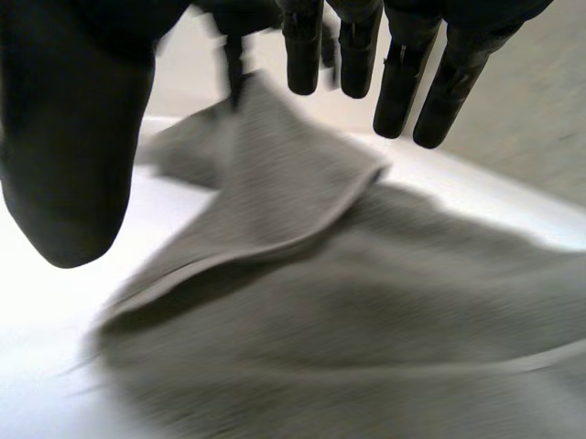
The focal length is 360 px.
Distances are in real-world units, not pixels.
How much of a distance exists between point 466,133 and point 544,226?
0.32 metres

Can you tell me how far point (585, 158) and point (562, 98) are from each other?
0.359 ft

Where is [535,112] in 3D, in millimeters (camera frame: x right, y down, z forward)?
(438, -185, 638)

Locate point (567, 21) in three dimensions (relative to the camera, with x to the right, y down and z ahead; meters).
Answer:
(0.458, -0.323, 0.592)

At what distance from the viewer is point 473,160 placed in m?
0.74

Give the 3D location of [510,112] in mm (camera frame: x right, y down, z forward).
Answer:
(417, -196, 676)

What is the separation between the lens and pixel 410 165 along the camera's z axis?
670 mm

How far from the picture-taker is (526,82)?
0.65 m

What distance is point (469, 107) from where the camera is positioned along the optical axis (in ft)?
2.44

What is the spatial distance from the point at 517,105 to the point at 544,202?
0.20 meters

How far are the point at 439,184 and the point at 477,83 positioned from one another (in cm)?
28.6

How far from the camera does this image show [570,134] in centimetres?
59.3

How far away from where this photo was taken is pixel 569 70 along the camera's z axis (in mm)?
591

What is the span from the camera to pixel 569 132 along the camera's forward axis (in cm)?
59.4

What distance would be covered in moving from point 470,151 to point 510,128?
89 millimetres

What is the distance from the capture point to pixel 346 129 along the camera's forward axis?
81.9cm

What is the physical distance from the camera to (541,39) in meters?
0.62

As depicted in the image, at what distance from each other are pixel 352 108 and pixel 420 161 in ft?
0.67
